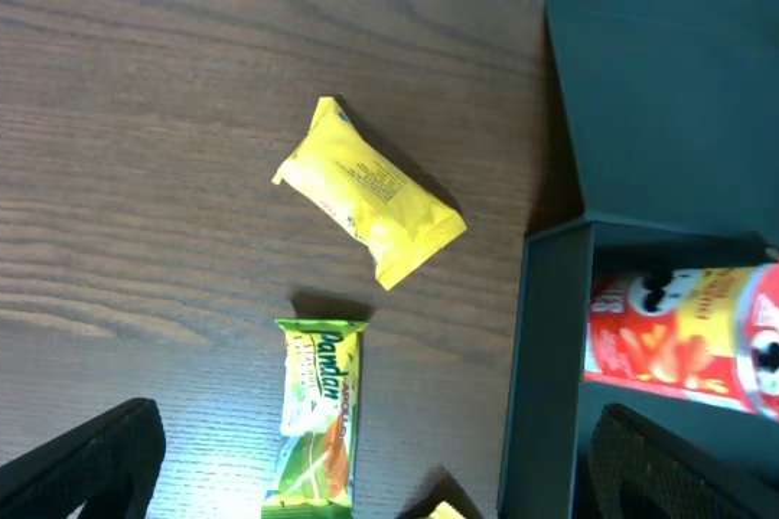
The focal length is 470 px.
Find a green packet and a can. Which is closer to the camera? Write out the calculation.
Green packet: pixel (310, 488), depth ≈ 27.0 cm
Can: pixel (693, 330), depth ≈ 21.1 cm
Depths: 21.1 < 27.0
Closer to the camera: can
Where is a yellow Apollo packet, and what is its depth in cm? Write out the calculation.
Location: (391, 215)
Edge pixels: (305, 140), (428, 257)
Size in pixels = √((428 − 305)² + (257 − 140)²) = 170 px
Actual size ≈ 10.2 cm
Depth = focal length × actual size ÷ size in pixels = 470 × 10.2 ÷ 170 = 28.2 cm
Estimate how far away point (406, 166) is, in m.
0.31
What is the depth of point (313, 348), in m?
0.27
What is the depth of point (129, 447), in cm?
8.4
